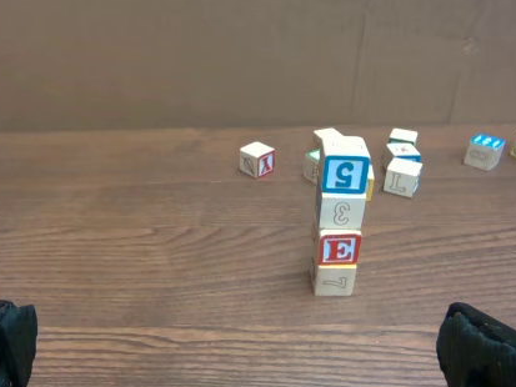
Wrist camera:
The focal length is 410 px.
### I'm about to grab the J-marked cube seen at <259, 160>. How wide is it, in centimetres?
4.0cm

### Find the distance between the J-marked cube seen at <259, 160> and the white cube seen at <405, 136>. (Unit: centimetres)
18.7cm

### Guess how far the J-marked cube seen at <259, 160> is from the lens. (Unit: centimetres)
47.0cm

